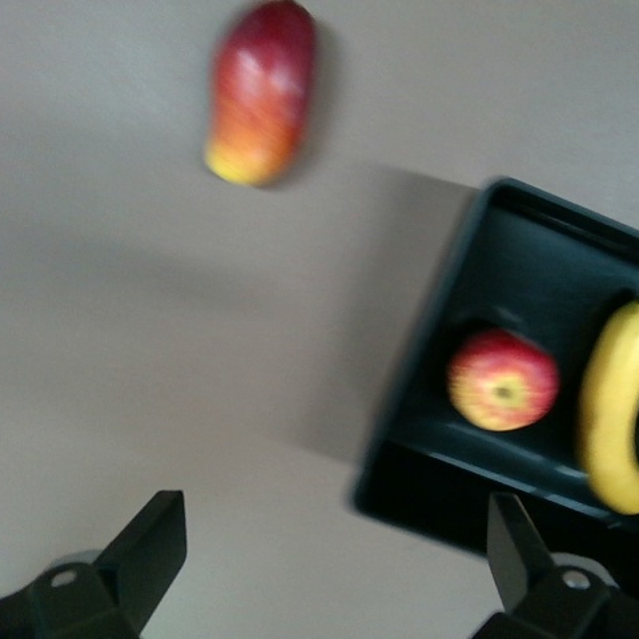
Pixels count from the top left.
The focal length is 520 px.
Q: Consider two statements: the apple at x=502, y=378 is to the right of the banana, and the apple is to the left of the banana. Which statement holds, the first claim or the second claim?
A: the second claim
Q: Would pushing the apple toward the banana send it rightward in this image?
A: yes
